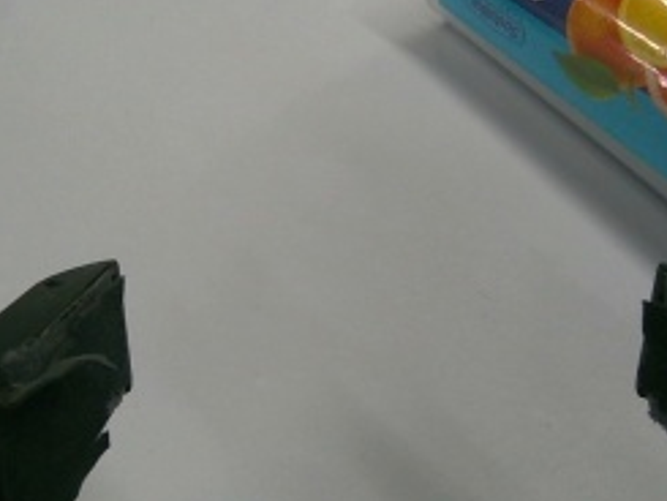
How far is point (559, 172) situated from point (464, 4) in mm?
72

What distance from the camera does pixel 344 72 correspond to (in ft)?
0.786

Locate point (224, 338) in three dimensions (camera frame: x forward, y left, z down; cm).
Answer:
(17.8, 3.3, 2.7)

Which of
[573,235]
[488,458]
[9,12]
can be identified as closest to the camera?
[488,458]

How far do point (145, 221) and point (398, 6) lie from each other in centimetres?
14.8

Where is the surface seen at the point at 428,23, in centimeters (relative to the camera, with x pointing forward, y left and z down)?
(25.6, -4.1, -9.8)

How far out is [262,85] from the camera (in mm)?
235

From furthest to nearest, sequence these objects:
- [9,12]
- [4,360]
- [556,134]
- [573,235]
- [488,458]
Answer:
[9,12] → [556,134] → [573,235] → [488,458] → [4,360]

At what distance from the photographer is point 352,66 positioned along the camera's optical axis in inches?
9.51

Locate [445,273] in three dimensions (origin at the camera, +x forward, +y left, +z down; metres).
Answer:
(0.190, -0.036, 0.007)

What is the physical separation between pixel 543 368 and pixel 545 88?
0.326ft

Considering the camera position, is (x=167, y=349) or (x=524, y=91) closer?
(x=167, y=349)

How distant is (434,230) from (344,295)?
0.039 m

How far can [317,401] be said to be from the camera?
168 millimetres

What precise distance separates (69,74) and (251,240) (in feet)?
0.372

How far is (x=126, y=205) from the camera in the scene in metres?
0.205

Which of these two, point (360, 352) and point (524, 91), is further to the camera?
point (524, 91)

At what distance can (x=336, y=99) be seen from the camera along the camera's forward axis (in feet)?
0.759

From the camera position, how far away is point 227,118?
226 millimetres

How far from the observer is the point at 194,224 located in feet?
0.656

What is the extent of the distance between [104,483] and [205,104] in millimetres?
140

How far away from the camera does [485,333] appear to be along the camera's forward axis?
0.588ft
